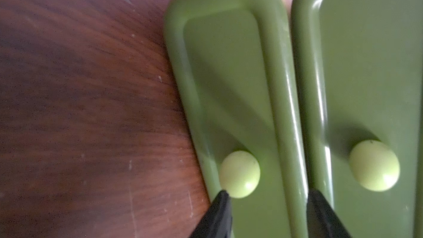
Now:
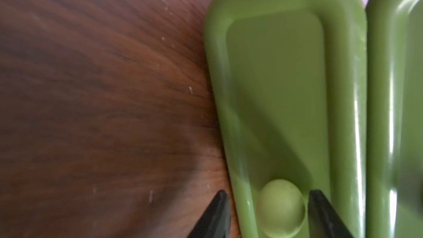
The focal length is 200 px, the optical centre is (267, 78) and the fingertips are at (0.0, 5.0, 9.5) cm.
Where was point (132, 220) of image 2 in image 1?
[116, 183]
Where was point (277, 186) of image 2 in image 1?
[235, 156]
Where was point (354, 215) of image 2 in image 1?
[297, 169]
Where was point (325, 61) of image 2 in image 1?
[263, 46]
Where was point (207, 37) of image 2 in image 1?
[167, 34]
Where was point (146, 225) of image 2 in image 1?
[127, 187]
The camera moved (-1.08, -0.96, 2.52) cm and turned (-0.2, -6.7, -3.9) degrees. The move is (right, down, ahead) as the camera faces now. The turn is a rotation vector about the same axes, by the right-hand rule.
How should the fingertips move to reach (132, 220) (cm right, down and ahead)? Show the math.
Same point in image 1: (116, 183)
Lens distortion: small
Corrected for the turn = (116, 183) rotated by (0.2, 6.7, 3.9) degrees = (144, 165)
Shift in y = 165 - 220 = -55 px
Pixels from centre = 165 - 78 = 87 px
Depth = (focal length * move down - pixels from centre * move ahead) / shift = (200 * (-0.96) - 87 * 2.52) / (-55) = (-192 - 219.24) / (-55) = -411.24 / (-55) = 7.5 cm
Right of the camera ~ -5.0 cm
Down from the camera ~ 4.9 cm
From the fingertips = (right, down, depth) - fingertips = (-5.0, 4.9, 7.5) - (0.0, 5.0, 9.5) = (-5.0, -0.1, -2.0) cm
Between the fingers? no
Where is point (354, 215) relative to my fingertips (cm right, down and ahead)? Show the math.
Same point in image 1: (297, 169)
Lens distortion: small
Corrected for the turn = (297, 169) rotated by (0.2, 6.7, 3.9) degrees = (315, 173)
Shift in y = 173 - 215 = -42 px
Pixels from centre = 173 - 78 = 95 px
Depth = (focal length * move down - pixels from centre * move ahead) / shift = (200 * (-0.96) - 95 * 2.52) / (-42) = (-192 - 239.4) / (-42) = -431.4 / (-42) = 10.3 cm
Right of the camera ~ 4.5 cm
Down from the camera ~ 6.6 cm
From the fingertips = (right, down, depth) - fingertips = (4.5, 6.6, 10.3) - (0.0, 5.0, 9.5) = (4.5, 1.6, 0.8) cm
Between the fingers? maybe
